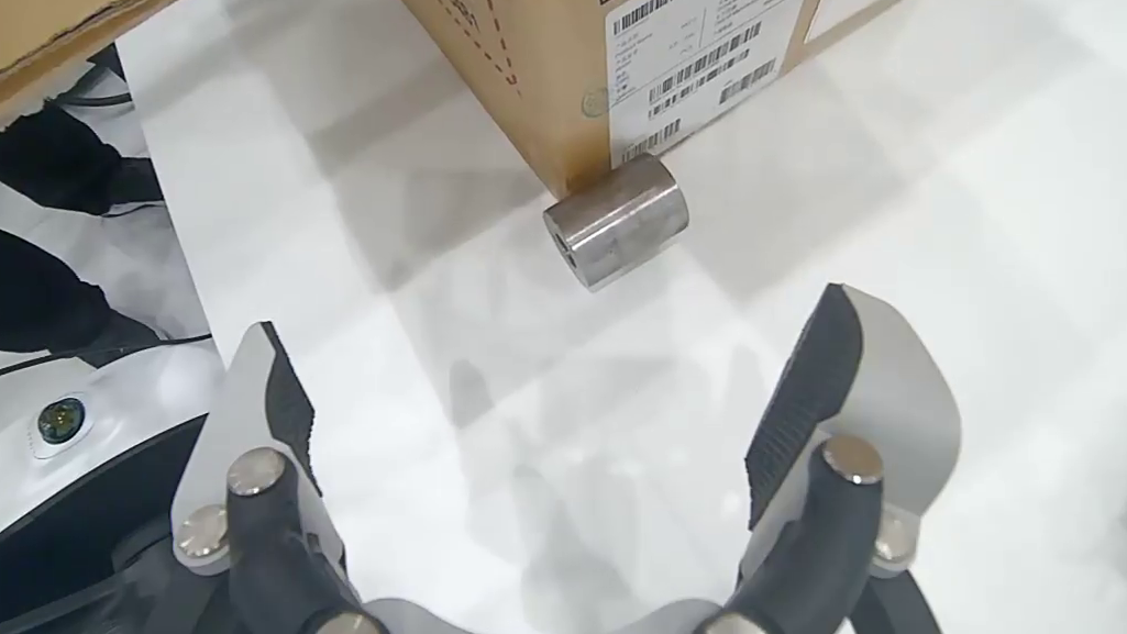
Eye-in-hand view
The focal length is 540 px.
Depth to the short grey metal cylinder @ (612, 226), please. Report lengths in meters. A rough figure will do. 0.22 m
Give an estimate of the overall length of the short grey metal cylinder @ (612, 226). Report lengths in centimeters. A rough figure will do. 6 cm
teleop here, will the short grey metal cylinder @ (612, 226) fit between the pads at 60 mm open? yes
